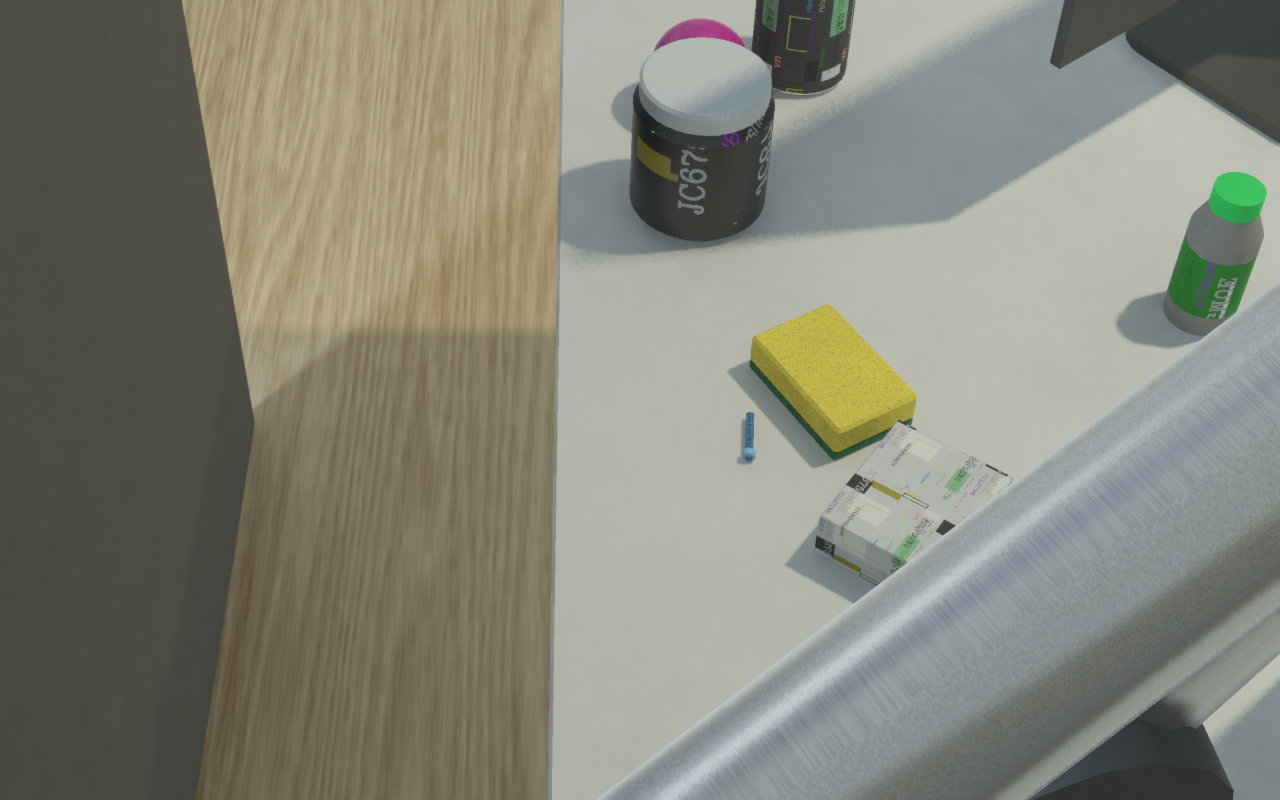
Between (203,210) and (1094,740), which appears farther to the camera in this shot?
(203,210)

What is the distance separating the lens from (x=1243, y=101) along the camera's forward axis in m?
1.309

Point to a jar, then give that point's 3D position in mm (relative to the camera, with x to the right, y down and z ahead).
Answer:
[701, 139], at (37, -155, 1148)

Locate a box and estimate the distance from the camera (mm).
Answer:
[903, 503], 1031 mm

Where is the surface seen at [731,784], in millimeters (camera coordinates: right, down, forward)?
(28, 117, 587)

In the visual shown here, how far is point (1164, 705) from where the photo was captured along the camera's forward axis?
707 mm

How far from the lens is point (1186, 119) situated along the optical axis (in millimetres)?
1310

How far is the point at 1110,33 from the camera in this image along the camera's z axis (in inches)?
46.07

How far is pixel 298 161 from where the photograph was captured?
91.51 inches

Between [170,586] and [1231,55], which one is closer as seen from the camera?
[1231,55]

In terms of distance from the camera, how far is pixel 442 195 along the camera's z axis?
90.21 inches

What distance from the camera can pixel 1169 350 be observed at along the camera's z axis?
3.806 feet

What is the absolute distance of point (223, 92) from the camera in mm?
2408

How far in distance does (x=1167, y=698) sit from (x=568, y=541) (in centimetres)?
41.5

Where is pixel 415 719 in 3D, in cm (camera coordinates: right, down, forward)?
(-20.9, 29.8, 179.7)

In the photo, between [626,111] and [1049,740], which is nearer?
[1049,740]

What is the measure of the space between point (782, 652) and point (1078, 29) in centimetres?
42.0

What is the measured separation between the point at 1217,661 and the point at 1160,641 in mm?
121

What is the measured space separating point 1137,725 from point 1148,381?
15.5cm
